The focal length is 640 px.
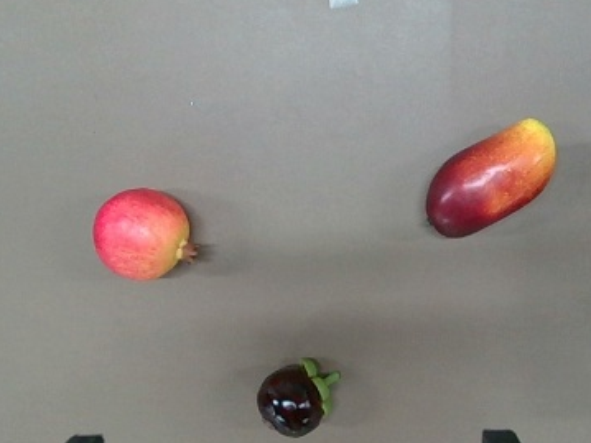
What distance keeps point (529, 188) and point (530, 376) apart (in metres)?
0.188

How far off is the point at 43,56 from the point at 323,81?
0.247 meters

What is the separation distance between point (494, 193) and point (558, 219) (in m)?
0.095

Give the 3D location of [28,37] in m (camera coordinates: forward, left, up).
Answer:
(0.568, 0.233, 0.161)

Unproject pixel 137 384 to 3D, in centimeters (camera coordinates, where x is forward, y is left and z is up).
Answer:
(61.7, 14.9, -15.4)

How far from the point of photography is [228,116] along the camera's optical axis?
56.0 cm

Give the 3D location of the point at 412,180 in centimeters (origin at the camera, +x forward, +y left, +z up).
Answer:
(55.2, -10.2, 3.6)

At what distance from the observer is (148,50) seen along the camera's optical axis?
0.558 meters

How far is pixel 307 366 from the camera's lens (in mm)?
572

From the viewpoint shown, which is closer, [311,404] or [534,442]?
[311,404]

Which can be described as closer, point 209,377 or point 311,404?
point 311,404

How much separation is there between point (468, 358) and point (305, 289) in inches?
6.37

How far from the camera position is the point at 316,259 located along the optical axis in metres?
0.574

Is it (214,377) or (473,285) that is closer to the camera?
(473,285)

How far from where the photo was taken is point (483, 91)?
0.532 metres

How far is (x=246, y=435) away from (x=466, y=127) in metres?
0.352

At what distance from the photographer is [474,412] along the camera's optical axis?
0.585 meters

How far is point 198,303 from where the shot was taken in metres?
0.595

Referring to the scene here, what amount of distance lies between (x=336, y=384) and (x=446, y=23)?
33.7cm

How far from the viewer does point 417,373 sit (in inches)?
22.99

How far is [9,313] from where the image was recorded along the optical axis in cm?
61.8
